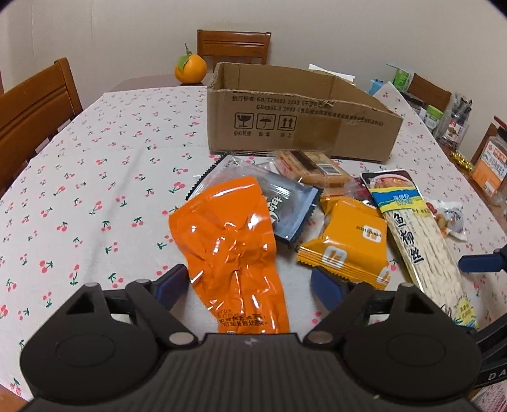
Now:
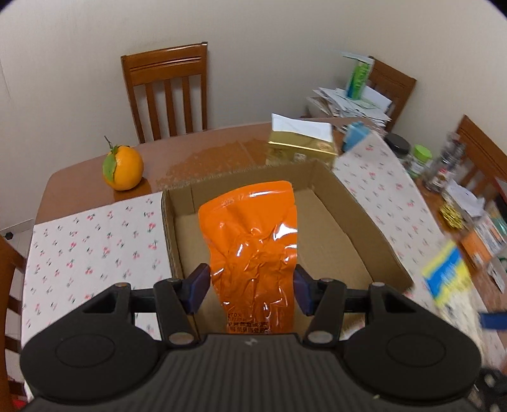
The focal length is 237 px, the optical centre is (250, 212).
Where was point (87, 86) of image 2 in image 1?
[163, 48]
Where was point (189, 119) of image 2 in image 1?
hidden
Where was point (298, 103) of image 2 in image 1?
hidden
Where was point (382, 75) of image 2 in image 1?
[422, 89]
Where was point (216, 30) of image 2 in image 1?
[280, 25]
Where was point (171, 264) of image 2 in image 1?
[215, 73]
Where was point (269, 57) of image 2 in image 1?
[322, 57]
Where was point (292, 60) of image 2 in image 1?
[342, 63]
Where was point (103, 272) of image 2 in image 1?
[154, 106]
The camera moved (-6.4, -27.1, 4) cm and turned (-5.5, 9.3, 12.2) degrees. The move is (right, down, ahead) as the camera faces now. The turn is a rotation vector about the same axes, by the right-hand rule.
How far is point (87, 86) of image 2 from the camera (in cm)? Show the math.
Match in image 1: (163, 48)
Lens distortion: too large to triangulate
Depth by eye: about 77.5 cm
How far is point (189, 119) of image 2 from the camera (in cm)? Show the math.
Match in image 1: hidden, so can't triangulate
Depth by eye: about 105.2 cm
